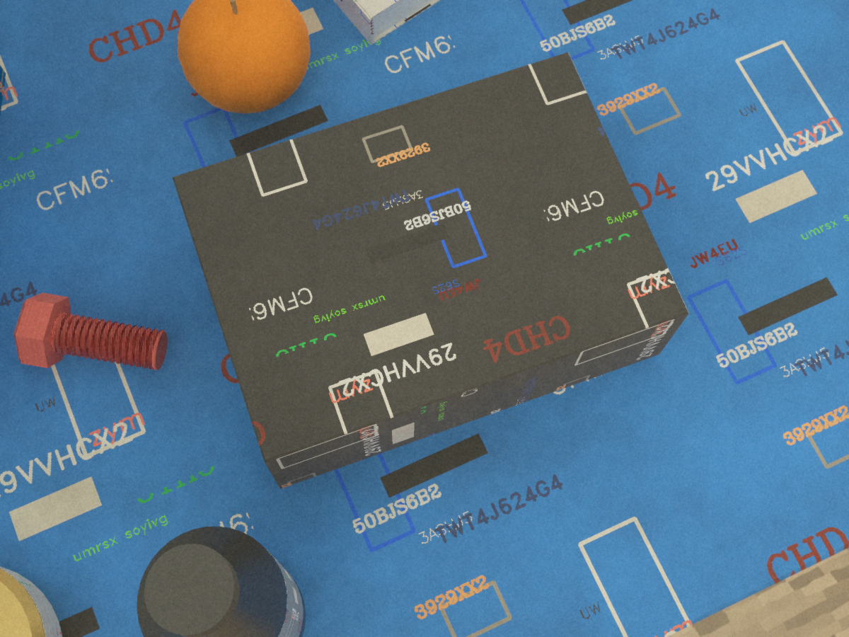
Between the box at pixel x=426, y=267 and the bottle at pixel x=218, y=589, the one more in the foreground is the bottle.
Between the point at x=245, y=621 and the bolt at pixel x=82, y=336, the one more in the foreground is the point at x=245, y=621.
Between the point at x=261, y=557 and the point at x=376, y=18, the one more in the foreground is the point at x=261, y=557.
